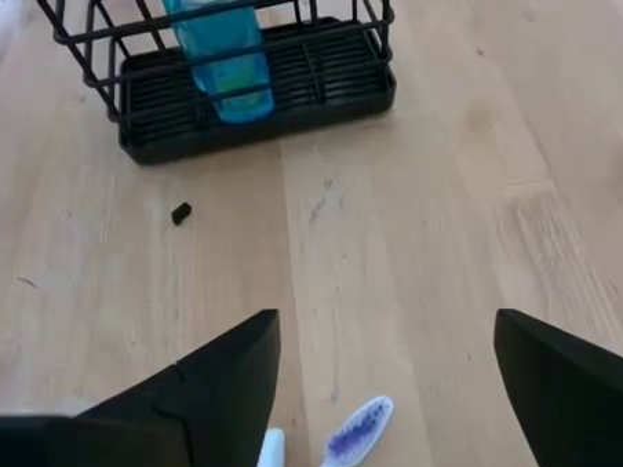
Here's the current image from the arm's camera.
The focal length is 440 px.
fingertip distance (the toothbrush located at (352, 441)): 7.5 cm.
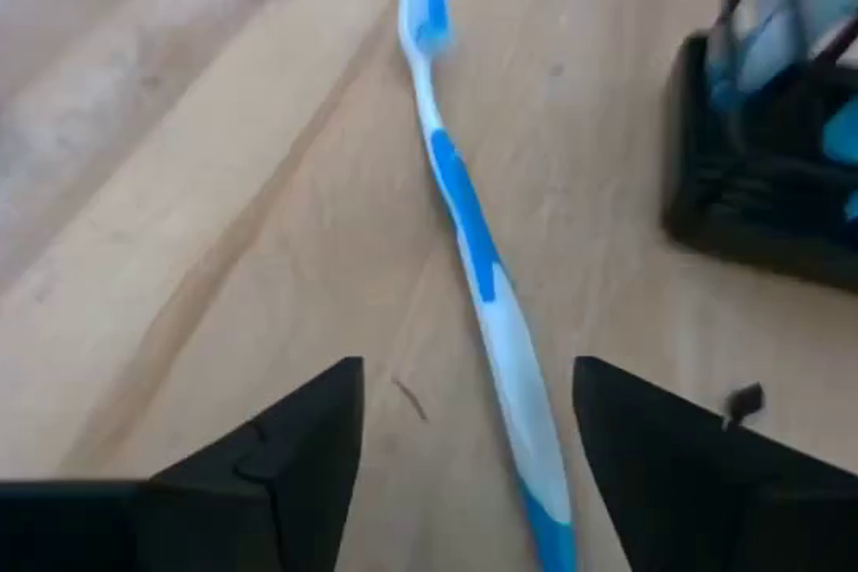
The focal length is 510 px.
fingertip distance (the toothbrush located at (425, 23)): 13.1 cm.
